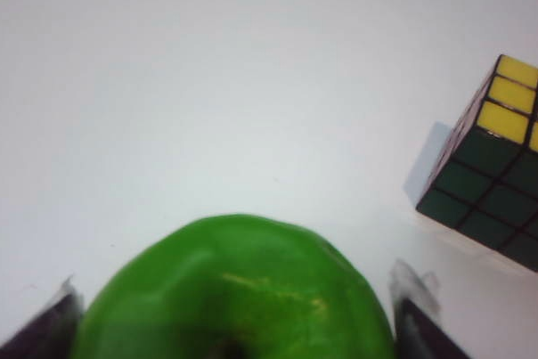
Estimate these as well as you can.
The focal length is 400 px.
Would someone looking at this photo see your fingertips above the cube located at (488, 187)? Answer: No.
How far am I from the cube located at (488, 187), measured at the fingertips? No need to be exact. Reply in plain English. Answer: Right now, the cube located at (488, 187) is 12 centimeters from the gripper tips.
